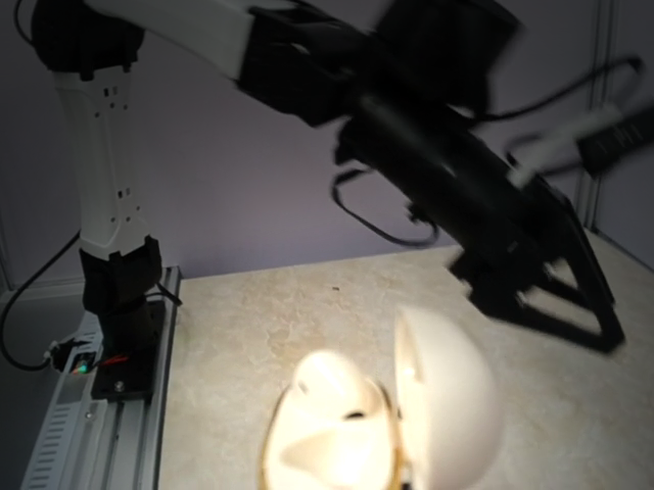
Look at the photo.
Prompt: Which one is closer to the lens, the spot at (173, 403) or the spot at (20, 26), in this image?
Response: The spot at (173, 403) is nearer the lens.

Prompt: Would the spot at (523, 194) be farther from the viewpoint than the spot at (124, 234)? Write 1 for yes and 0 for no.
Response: 0

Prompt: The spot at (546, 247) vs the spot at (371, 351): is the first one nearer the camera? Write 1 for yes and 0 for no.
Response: 1

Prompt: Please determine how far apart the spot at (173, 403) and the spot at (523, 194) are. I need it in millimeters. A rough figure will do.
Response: The distance is about 418 mm.

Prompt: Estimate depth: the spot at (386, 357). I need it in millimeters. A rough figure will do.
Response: About 587 mm from the camera.

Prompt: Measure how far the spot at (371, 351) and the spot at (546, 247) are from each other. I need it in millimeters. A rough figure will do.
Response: Roughly 367 mm.

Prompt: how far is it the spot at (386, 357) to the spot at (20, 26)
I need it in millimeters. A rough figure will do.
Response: My estimate is 660 mm.

